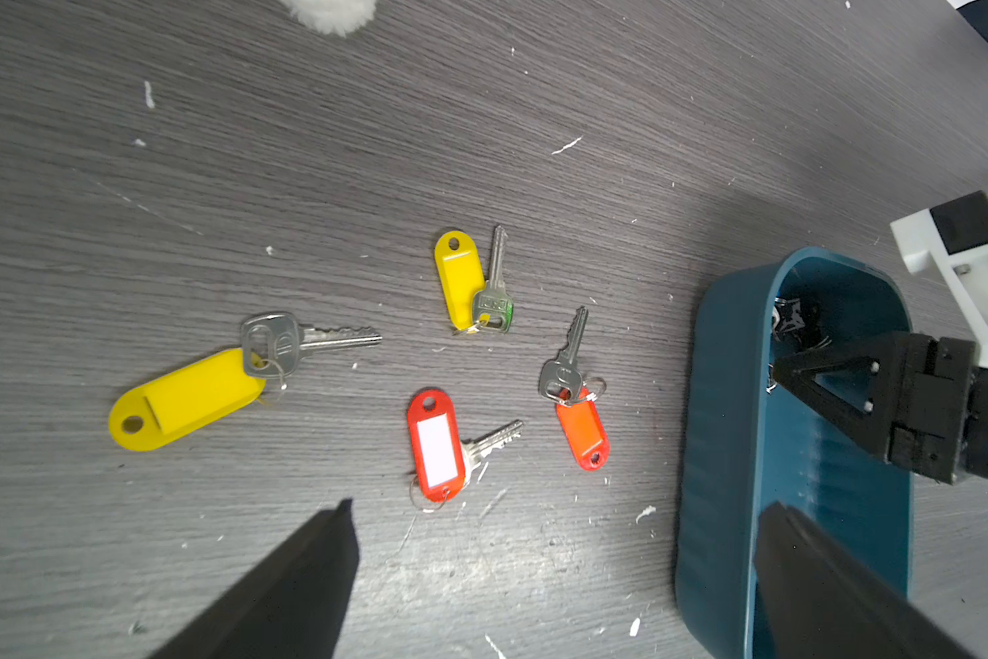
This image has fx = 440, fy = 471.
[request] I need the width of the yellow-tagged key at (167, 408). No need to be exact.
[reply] about 2 centimeters
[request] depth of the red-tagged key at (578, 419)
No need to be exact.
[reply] about 25 centimeters
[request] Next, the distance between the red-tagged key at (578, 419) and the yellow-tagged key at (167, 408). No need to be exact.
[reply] about 18 centimeters
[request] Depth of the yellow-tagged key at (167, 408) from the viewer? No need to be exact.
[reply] about 17 centimeters
